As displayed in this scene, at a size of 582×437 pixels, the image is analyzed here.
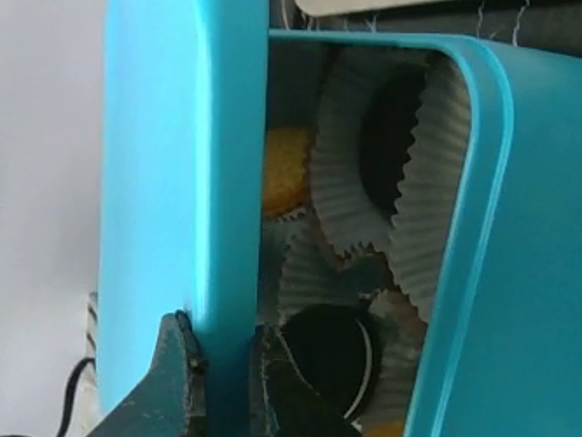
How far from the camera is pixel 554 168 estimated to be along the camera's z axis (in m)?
0.149

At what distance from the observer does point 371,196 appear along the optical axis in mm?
244

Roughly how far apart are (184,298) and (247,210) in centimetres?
2.5

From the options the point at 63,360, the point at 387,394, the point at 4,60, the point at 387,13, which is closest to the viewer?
the point at 387,394

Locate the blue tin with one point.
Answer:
[540,263]

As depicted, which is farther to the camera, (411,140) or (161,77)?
(411,140)

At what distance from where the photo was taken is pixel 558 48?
0.198 m

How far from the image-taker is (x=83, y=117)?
64.9 cm

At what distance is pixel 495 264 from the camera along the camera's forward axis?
0.147 meters

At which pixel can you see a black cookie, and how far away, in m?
(331, 341), 0.238 m

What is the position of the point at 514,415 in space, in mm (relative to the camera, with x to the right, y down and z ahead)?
(52, 46, 161)

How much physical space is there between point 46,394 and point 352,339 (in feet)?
1.842

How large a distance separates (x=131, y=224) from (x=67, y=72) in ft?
1.567

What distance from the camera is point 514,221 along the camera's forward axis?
0.147 metres

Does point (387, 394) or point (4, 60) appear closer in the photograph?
point (387, 394)

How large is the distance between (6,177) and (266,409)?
60.0 cm

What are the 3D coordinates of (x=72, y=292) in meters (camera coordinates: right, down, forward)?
(-0.224, 0.076, 0.684)

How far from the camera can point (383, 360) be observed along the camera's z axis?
0.224 meters

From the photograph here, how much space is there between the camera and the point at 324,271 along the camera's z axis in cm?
25.2
